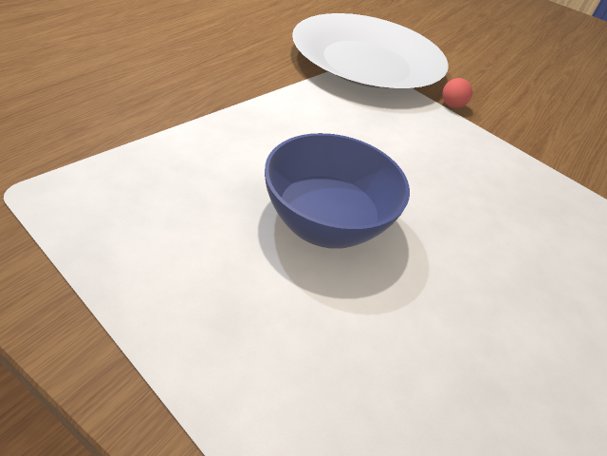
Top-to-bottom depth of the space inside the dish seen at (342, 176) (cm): 3.4
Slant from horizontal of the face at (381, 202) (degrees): 60
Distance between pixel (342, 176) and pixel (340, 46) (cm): 28.1
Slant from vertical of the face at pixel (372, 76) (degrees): 90
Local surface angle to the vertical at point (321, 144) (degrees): 15
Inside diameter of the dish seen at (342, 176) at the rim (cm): 10.9
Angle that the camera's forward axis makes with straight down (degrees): 46
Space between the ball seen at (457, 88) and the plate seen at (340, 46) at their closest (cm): 0.9
